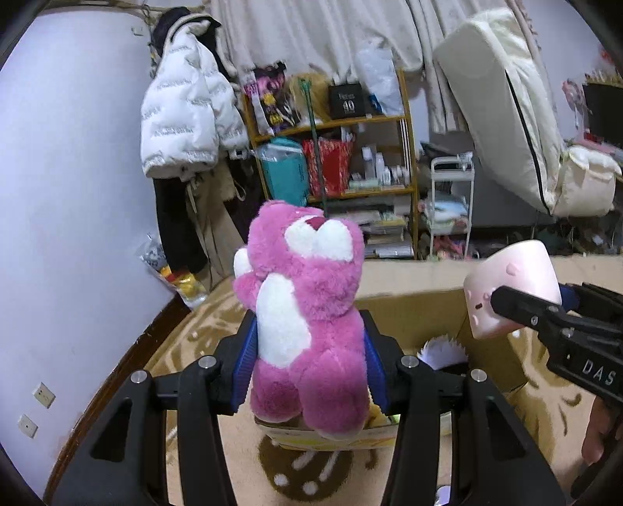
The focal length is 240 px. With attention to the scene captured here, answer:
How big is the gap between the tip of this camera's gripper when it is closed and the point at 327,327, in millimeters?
42

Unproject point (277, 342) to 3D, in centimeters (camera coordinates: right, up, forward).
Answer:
(-1.2, -3.6, 9.4)

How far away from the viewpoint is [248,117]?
899 millimetres

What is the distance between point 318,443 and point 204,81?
1.061 meters

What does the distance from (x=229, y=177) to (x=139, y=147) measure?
553mm

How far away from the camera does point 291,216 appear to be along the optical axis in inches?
4.15

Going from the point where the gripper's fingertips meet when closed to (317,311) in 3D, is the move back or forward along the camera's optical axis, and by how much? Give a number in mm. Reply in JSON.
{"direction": "back", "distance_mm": 40}

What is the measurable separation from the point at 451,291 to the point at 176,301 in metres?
1.317

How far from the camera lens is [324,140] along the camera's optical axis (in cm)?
93.1

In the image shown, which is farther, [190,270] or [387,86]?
[190,270]

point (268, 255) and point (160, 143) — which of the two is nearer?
point (268, 255)

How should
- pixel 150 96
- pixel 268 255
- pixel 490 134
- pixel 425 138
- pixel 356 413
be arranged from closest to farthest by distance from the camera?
pixel 356 413
pixel 268 255
pixel 150 96
pixel 490 134
pixel 425 138

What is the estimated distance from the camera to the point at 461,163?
0.747m

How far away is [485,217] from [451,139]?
548 millimetres

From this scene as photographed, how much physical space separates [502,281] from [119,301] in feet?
4.086

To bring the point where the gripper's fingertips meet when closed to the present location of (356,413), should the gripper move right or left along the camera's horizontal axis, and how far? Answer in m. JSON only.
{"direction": "right", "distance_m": 0.019}

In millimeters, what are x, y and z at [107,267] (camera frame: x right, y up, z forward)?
(-892, -60, 790)

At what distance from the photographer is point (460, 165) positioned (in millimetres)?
753

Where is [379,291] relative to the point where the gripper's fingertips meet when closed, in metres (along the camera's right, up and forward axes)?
(0.136, -0.036, 0.311)

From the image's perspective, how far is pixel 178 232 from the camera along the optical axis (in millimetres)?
935

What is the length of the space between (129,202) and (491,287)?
1279 mm

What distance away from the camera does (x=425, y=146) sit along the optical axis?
31.60 inches

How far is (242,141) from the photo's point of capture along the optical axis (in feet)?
2.925

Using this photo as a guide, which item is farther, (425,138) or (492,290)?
(425,138)

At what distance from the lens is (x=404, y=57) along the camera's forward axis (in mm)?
793

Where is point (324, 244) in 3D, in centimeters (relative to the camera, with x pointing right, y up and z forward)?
(0.6, 0.4, 9.0)

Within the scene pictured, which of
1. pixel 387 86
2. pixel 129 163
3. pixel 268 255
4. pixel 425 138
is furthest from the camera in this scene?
pixel 425 138
